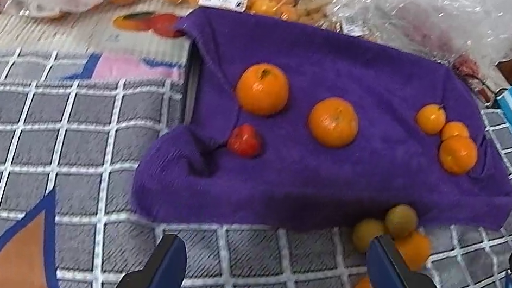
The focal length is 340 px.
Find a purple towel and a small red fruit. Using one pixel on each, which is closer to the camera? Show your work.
Purple towel: at (383, 77), depth: about 37.4 cm
Small red fruit: at (244, 141), depth: about 23.7 cm
Depths: 23.7 < 37.4
Answer: small red fruit
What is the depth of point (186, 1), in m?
0.355
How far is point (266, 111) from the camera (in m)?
0.268
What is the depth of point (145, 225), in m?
0.196
